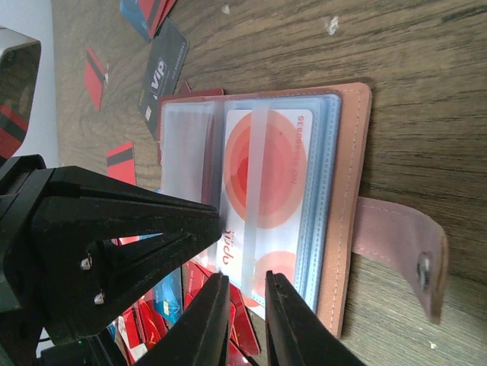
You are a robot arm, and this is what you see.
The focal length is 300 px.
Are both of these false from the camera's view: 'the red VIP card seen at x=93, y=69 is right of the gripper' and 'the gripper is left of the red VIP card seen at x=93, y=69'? Yes.
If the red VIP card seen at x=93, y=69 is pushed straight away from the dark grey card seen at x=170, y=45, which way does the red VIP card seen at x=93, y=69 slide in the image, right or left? Left.
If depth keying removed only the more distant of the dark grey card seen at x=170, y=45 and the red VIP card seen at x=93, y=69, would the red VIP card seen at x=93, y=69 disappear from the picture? Yes.
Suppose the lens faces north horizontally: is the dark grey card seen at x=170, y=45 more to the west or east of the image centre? West.
